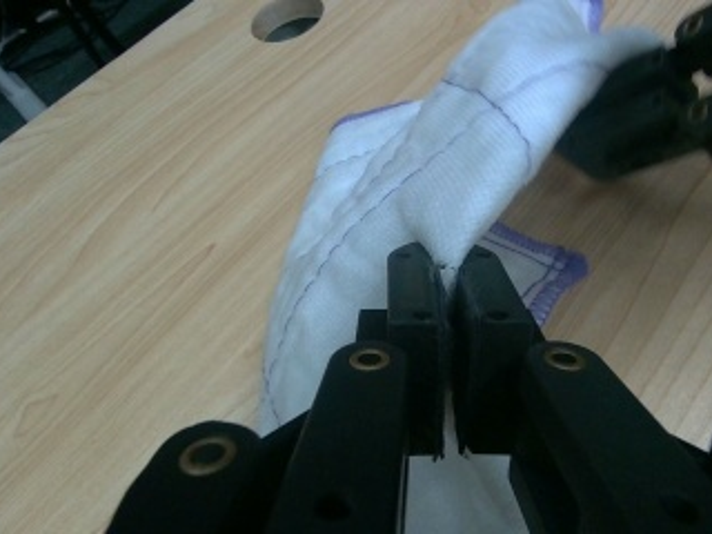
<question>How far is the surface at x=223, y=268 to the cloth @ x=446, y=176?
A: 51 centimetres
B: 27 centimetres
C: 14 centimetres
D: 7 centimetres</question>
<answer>C</answer>
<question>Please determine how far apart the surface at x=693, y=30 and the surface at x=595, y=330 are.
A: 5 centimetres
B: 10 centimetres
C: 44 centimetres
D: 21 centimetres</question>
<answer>B</answer>
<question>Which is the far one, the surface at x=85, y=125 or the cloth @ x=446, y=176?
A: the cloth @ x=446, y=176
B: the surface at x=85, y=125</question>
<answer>B</answer>
